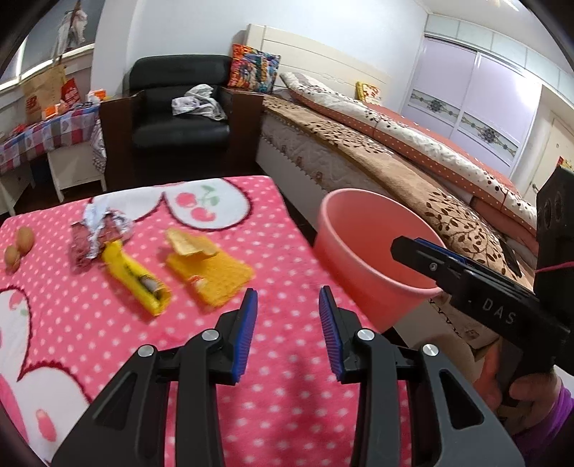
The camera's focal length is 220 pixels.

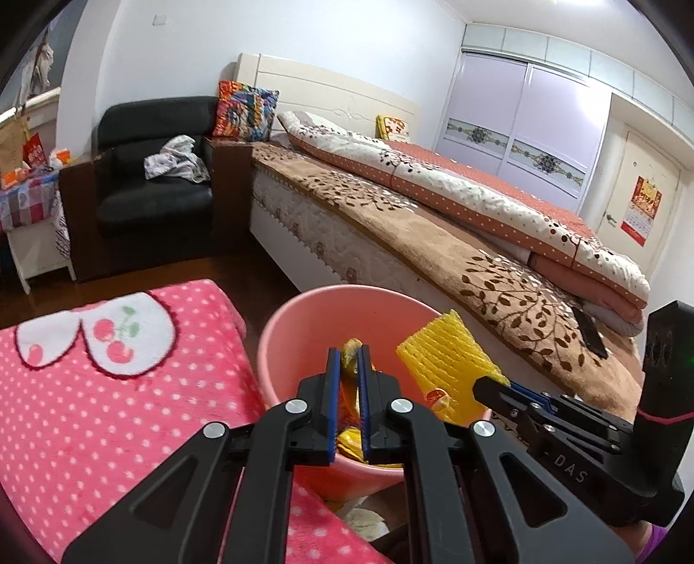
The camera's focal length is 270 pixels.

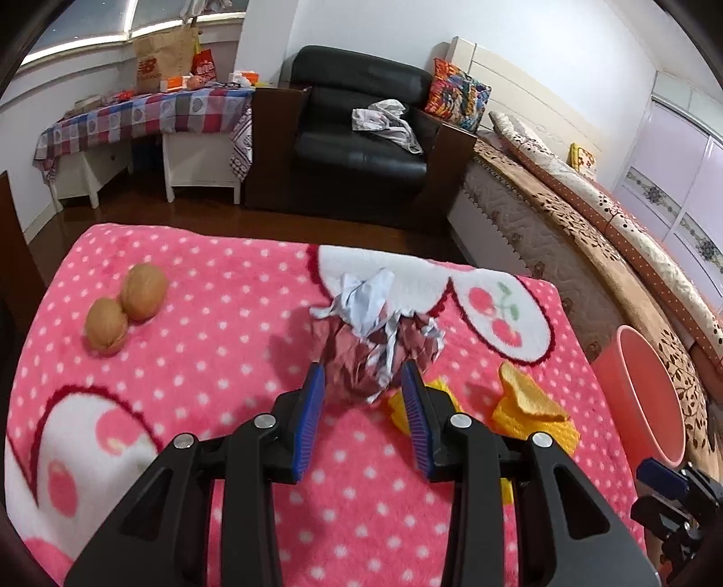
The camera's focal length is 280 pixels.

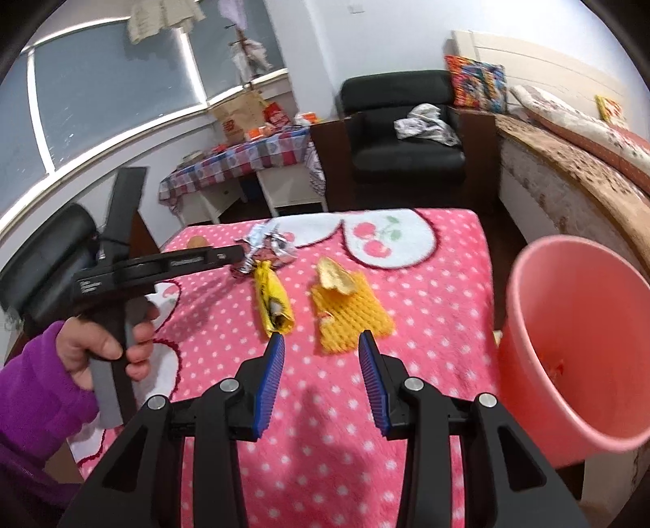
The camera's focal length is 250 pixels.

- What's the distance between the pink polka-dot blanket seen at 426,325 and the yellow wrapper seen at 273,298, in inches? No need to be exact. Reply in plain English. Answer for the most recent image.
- Estimated: 5 inches.
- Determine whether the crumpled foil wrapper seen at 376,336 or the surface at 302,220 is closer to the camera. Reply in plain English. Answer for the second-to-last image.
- Should be the crumpled foil wrapper seen at 376,336.
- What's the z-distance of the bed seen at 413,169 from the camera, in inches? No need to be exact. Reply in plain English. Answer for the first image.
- The bed seen at 413,169 sits about 26 inches away.
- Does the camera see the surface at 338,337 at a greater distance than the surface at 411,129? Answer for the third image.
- nope
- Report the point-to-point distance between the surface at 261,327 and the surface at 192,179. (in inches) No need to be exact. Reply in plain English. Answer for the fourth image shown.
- Best guess: 65 inches.
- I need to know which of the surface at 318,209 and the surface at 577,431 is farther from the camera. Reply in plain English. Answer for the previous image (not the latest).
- The surface at 318,209 is the farther one.
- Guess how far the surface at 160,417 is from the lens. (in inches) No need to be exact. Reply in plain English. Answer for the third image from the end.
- Somewhere near 6 inches.
